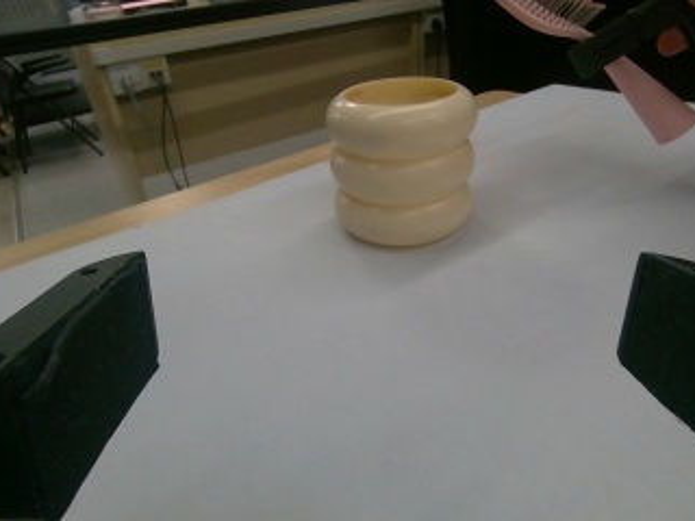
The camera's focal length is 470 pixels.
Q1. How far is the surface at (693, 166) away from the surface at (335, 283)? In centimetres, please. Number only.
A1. 33.9

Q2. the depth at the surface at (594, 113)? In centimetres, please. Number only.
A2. 55.4

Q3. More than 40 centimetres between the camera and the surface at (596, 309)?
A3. No

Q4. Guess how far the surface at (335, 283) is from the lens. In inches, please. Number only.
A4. 12.4

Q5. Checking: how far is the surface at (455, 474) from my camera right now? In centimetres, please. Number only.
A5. 19.1

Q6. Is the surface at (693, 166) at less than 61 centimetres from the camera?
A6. Yes

